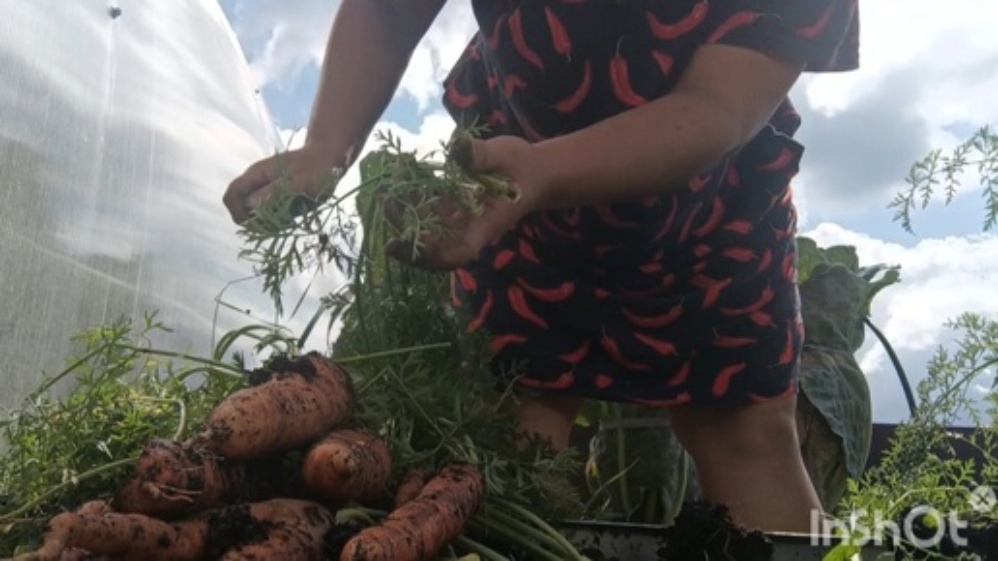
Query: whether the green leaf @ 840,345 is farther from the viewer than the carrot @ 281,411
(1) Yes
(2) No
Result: (1) Yes
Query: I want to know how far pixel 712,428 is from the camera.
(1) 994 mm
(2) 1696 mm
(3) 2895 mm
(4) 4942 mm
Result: (2) 1696 mm
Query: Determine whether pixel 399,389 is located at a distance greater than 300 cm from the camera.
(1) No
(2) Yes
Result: (1) No
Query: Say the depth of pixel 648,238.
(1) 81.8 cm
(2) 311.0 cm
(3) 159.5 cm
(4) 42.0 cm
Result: (3) 159.5 cm
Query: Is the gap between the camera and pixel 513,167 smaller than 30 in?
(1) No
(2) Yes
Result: (1) No
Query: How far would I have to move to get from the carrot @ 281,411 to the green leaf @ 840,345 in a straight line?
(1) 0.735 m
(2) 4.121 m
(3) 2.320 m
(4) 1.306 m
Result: (4) 1.306 m
